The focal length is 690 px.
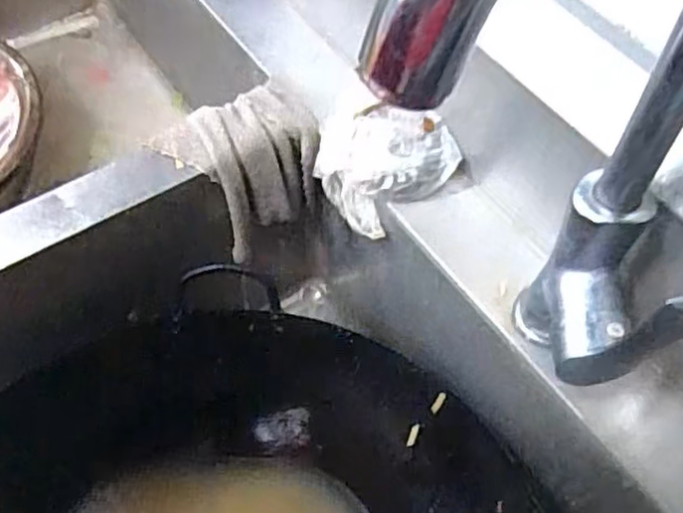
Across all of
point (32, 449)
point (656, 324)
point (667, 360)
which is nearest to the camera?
point (656, 324)

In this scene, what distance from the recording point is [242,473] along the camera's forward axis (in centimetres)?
60.6

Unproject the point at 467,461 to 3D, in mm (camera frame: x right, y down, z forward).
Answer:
(105, 173, 562)

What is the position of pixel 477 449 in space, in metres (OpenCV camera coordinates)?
(0.112, 0.162, 0.558)

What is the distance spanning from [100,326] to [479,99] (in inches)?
14.07

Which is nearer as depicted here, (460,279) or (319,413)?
(460,279)

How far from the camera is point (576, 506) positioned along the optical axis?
0.50m

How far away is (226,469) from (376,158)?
11.94 inches

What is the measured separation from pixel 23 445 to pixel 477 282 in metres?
0.40

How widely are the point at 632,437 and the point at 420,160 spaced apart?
0.26m

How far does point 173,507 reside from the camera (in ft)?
1.94

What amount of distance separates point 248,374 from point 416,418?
0.15 m

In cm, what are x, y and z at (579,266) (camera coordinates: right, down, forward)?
(13.8, 0.9, 40.7)

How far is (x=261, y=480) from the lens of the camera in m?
0.60

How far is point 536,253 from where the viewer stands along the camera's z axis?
504 millimetres

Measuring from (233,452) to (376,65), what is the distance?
511mm

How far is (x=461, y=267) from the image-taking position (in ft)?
1.72

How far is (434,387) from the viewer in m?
0.57

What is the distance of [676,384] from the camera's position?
460 millimetres

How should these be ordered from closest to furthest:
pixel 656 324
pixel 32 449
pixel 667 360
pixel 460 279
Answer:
1. pixel 656 324
2. pixel 667 360
3. pixel 460 279
4. pixel 32 449

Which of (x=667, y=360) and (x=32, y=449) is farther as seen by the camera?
(x=32, y=449)

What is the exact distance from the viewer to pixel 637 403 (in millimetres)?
495

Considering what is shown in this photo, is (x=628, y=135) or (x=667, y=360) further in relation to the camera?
(x=667, y=360)
